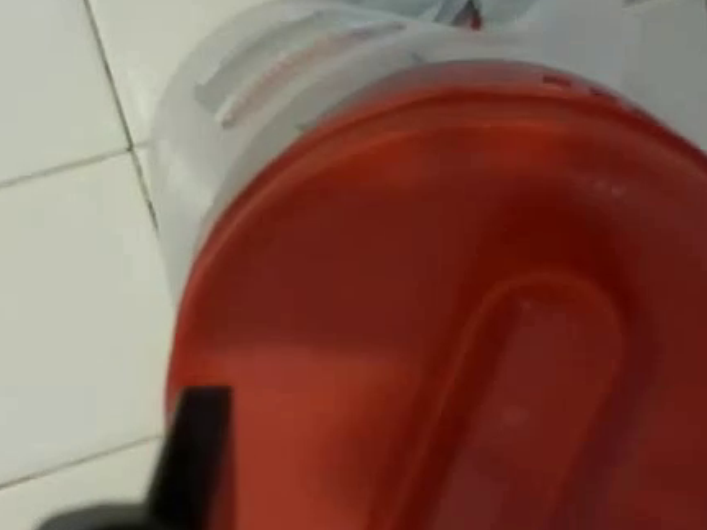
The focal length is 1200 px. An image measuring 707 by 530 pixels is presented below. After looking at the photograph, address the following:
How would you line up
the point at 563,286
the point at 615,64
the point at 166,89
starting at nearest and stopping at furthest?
the point at 563,286
the point at 166,89
the point at 615,64

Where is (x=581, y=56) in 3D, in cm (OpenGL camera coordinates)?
(8.5, 7.8, -45.5)

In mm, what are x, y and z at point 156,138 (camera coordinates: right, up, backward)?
(-69, 44, -423)

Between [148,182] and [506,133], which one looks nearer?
[506,133]

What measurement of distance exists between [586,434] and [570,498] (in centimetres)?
1.3

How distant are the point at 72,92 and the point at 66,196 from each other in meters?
0.037

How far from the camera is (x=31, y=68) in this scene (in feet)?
1.361

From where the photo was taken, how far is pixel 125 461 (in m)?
0.463

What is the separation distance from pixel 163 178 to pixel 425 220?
0.229 meters

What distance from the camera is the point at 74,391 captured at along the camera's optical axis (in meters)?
0.451

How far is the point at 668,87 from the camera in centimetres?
46.7

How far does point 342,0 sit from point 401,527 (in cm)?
26.5

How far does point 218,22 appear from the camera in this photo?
0.424m

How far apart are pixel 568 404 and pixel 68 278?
0.282 m

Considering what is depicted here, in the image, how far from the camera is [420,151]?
0.634ft

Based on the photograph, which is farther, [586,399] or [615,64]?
[615,64]

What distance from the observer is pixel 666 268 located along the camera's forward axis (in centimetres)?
19.5

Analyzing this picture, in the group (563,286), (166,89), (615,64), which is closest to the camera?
(563,286)

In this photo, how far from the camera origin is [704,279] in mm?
197

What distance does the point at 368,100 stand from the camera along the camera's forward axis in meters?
0.213

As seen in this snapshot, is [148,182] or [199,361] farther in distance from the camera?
[148,182]

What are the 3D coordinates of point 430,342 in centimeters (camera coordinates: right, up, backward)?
(1.3, -1.3, -20.0)

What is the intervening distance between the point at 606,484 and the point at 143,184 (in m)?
0.268
